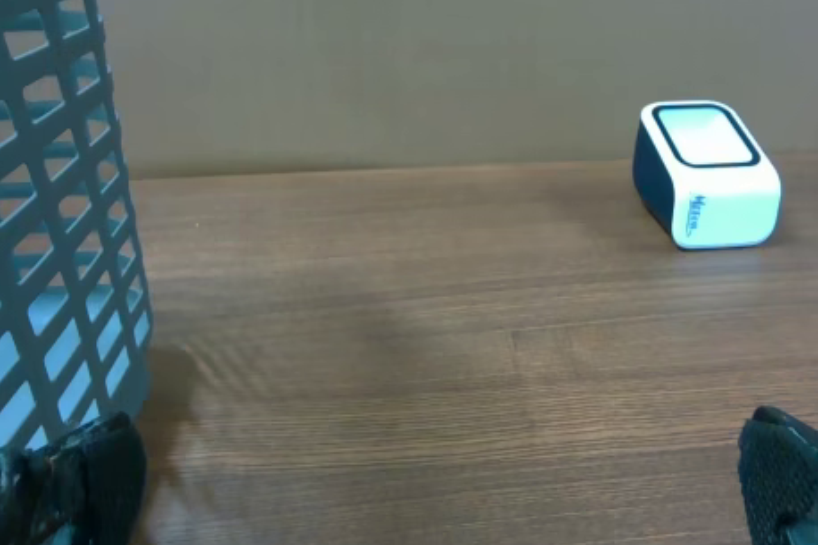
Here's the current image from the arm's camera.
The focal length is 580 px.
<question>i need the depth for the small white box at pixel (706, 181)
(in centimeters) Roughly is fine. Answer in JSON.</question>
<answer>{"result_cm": 45}</answer>
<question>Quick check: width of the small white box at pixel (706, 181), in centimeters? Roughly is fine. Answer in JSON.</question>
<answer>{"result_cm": 12}</answer>
